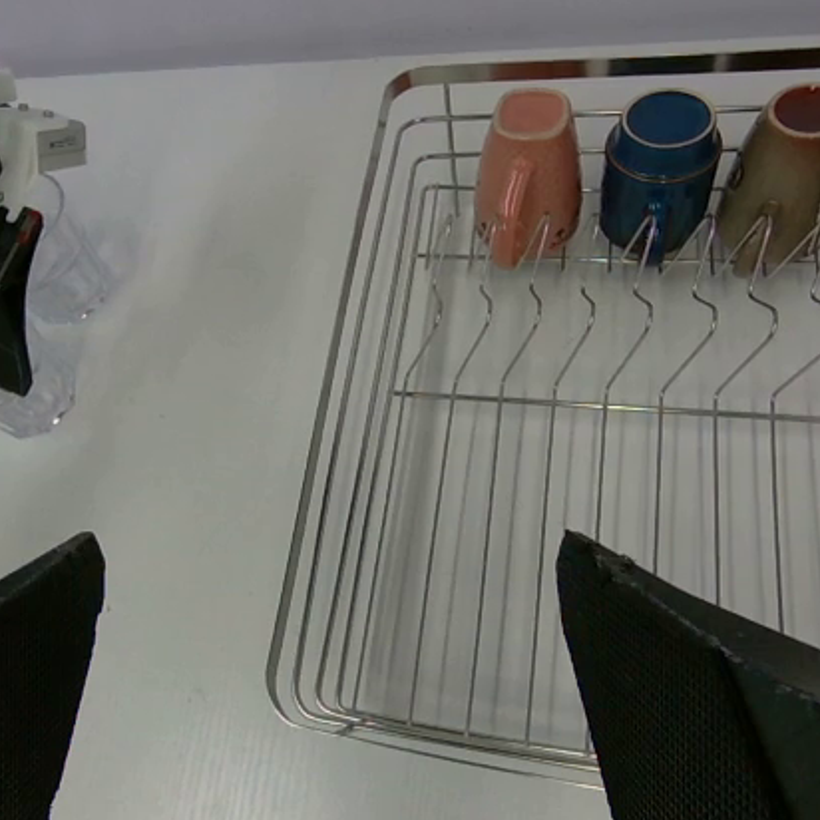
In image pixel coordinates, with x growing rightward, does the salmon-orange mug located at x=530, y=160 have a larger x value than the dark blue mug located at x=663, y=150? no
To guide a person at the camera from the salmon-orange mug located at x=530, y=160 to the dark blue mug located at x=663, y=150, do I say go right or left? right
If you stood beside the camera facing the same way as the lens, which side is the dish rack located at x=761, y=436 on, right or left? right
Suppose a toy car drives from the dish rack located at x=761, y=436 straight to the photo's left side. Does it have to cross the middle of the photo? yes
